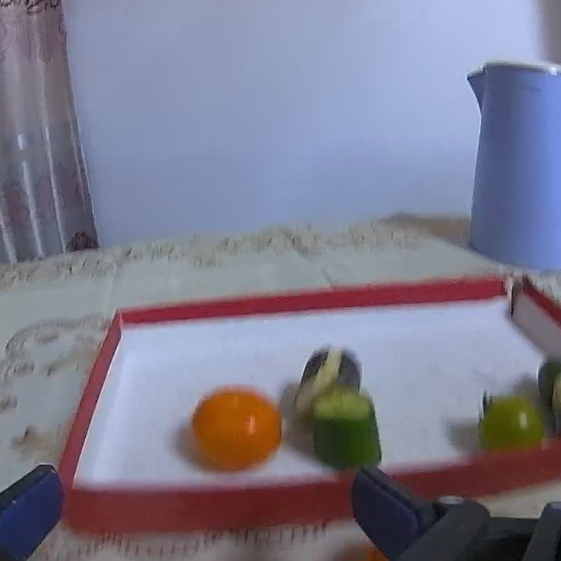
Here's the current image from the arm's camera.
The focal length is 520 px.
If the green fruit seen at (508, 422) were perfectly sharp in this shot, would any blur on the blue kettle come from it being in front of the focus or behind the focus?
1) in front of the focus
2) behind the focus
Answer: 2) behind the focus
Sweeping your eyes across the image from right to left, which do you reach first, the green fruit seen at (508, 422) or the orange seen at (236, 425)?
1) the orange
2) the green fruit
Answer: 2) the green fruit
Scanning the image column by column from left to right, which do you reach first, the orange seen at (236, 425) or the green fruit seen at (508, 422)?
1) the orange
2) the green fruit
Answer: 1) the orange
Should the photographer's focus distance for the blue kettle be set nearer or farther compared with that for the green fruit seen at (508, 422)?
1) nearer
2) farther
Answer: 2) farther
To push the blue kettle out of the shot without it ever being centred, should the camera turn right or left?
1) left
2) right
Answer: 1) left
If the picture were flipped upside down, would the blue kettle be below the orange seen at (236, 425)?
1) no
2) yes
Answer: 2) yes
